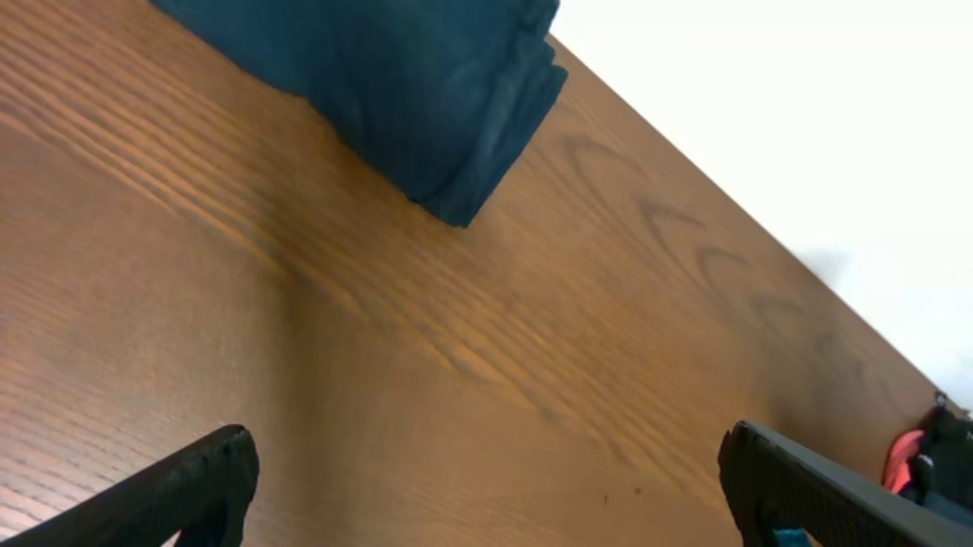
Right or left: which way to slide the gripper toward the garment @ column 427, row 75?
That's left.

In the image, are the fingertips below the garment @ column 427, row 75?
Yes.

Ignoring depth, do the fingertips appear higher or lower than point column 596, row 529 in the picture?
In the picture, the fingertips appear higher than point column 596, row 529.

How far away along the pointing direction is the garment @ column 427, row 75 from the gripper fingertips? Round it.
The garment @ column 427, row 75: 34 centimeters.

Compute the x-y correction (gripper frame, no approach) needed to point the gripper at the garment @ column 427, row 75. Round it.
Move the gripper 5 centimeters left and 4 centimeters up.

